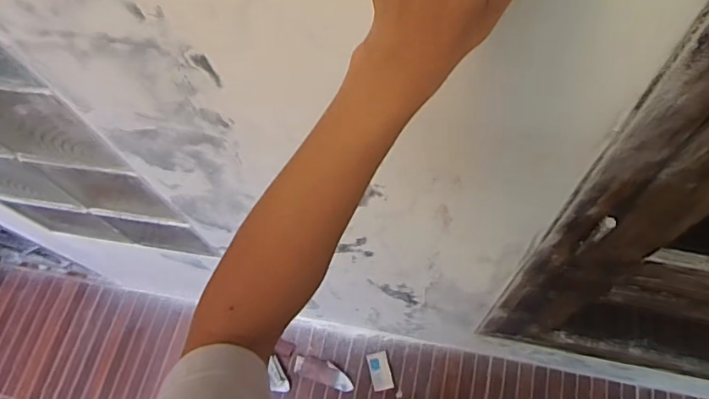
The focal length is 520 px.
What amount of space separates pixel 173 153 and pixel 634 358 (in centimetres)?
100.4

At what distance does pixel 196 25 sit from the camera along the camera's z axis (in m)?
0.411

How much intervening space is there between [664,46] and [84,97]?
54.0 cm

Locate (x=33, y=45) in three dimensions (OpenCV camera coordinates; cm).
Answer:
(-29.2, -14.1, 48.0)

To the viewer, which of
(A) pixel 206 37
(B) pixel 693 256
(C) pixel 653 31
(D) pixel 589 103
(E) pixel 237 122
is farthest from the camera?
(B) pixel 693 256

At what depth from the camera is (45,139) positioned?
687mm

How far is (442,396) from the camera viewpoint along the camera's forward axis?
4.616 ft

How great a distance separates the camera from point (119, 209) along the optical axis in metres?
0.928

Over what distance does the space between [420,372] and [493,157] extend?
1.081 metres

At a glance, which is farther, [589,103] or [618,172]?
[618,172]

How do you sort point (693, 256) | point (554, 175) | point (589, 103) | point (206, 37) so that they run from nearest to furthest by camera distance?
1. point (589, 103)
2. point (206, 37)
3. point (554, 175)
4. point (693, 256)

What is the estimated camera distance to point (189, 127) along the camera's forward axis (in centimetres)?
57.7

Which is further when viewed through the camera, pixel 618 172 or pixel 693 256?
pixel 693 256

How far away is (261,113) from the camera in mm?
523

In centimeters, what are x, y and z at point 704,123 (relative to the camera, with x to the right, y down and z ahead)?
(26.6, -5.7, 37.8)

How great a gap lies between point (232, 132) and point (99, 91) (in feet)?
0.446

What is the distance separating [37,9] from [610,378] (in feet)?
4.848

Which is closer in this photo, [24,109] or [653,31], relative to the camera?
[653,31]

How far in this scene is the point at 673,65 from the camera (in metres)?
0.331

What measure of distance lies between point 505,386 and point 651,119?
117.7 cm

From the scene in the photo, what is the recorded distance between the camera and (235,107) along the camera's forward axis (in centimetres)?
52.4

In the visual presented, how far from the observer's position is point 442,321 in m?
1.424

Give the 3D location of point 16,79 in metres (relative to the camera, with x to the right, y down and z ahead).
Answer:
(-0.353, -0.126, 0.555)
